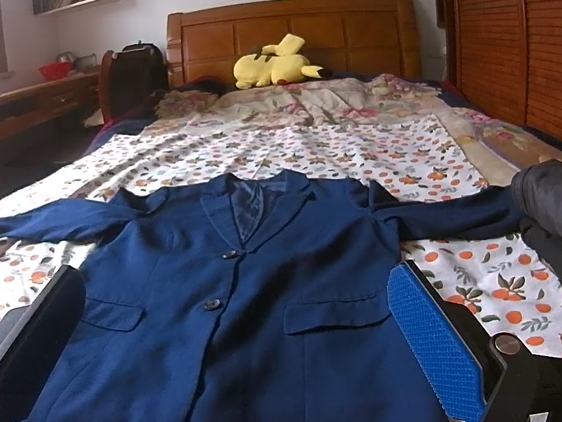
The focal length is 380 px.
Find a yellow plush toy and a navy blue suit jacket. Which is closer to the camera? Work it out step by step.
Yellow plush toy: at (279, 63), depth ≈ 192.9 cm
Navy blue suit jacket: at (235, 358), depth ≈ 32.6 cm
Comparison: 32.6 < 192.9
Closer: navy blue suit jacket
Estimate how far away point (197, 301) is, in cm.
43.4
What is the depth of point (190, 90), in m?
2.04
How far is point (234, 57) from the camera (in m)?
2.13
